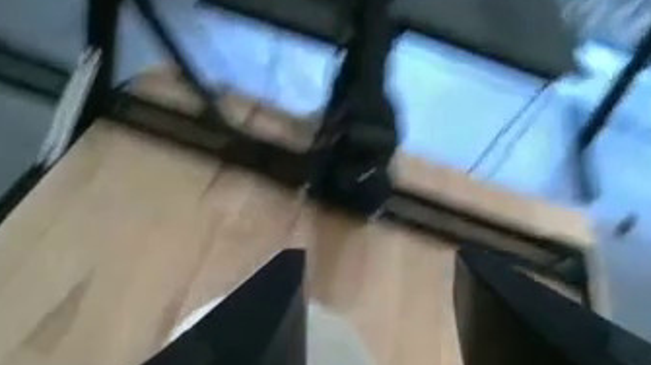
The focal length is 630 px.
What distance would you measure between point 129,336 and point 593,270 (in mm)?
657

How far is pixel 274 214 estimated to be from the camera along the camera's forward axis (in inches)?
33.78

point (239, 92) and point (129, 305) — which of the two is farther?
point (239, 92)

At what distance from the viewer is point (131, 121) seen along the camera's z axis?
89.8cm

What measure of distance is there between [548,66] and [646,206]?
2.110 meters

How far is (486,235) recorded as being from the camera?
933 mm

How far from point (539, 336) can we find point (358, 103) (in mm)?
751

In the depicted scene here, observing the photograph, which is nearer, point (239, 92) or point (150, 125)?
point (150, 125)

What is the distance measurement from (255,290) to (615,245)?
9.288ft

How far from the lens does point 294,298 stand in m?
0.085

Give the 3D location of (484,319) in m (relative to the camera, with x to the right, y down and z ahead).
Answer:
(0.023, 0.019, 0.090)

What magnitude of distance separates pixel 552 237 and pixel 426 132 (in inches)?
72.36

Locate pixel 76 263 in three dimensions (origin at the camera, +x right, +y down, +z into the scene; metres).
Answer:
(-0.279, 0.090, 0.709)

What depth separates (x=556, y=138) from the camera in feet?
10.302

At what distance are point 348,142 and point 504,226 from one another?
297 millimetres

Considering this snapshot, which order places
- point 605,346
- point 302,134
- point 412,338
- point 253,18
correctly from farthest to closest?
point 253,18, point 302,134, point 412,338, point 605,346

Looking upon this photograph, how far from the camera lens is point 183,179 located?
2.813 ft

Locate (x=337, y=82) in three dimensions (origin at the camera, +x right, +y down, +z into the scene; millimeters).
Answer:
(16, -137, 857)

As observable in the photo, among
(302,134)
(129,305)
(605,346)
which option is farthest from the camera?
(302,134)

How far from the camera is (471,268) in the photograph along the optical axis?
9.7 centimetres

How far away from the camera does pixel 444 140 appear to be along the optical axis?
9.062ft

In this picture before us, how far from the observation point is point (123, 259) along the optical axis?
0.732 metres

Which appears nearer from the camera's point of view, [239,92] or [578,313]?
[578,313]
